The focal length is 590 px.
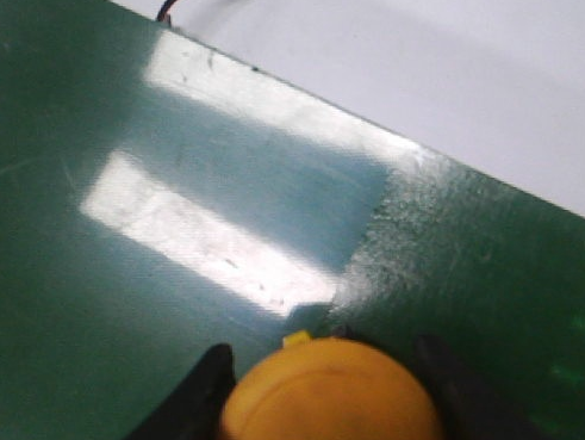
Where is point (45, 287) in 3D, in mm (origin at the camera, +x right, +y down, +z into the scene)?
(-73, 20, 178)

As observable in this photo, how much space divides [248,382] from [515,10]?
22.7 centimetres

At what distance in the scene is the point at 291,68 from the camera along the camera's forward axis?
0.261 m

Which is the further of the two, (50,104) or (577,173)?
(577,173)

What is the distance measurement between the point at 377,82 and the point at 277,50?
47mm

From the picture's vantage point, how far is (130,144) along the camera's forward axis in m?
0.184

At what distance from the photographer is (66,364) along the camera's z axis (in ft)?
0.571

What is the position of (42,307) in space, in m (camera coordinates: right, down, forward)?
(-0.074, 0.026, 0.178)

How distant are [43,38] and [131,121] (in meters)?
0.040

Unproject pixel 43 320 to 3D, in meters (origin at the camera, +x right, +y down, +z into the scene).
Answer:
(-0.073, 0.029, 0.177)

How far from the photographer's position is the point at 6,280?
180 millimetres

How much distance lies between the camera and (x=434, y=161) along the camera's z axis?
0.174m

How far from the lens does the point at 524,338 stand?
0.535 ft

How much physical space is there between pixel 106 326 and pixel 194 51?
88 millimetres

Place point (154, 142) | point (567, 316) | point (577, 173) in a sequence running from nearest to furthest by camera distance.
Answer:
point (567, 316) → point (154, 142) → point (577, 173)

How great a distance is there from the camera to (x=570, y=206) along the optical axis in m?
0.238

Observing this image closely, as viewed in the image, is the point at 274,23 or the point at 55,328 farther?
the point at 274,23

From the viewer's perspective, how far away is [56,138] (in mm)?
186

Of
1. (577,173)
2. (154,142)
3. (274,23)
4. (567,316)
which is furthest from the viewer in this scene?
(274,23)

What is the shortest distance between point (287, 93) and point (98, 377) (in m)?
0.101

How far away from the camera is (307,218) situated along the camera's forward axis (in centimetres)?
17.5

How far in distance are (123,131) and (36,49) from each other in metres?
0.040

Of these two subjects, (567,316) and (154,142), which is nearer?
(567,316)
